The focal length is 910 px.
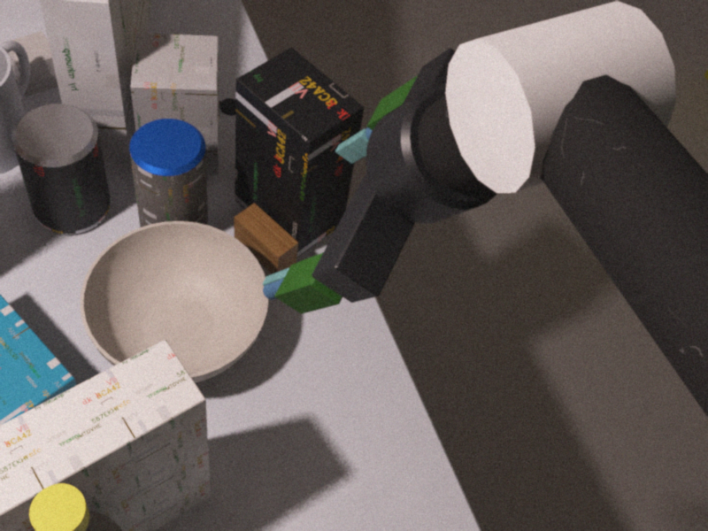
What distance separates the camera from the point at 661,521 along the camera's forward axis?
144.6 cm

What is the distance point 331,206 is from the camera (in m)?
0.869

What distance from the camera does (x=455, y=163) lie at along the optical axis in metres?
0.390

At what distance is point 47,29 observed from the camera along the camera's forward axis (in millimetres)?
782

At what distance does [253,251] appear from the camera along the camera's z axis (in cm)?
87.9

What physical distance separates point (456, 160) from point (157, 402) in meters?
0.296

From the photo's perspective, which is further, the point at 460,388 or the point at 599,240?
the point at 460,388

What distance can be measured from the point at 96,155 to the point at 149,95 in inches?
2.94

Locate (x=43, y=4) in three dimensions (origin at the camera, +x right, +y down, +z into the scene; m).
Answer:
(-0.260, -0.219, 0.759)

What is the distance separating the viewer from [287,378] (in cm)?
81.9

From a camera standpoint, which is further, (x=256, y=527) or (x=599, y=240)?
(x=256, y=527)

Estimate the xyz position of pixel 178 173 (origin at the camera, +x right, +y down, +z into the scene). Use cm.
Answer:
(-15.2, -8.0, 78.3)

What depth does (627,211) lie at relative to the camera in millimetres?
293

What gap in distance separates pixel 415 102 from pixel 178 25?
71.1cm

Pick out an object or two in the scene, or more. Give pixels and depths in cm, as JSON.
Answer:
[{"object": "mug", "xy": [11, 100], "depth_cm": 85.5}, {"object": "cube", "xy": [36, 62], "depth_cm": 93.8}, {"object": "can", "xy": [169, 173], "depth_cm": 78.1}, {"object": "bowl", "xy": [175, 296], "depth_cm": 84.7}]

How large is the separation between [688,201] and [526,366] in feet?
4.329

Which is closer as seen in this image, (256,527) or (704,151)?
(256,527)

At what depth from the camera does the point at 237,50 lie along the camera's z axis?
1040 mm
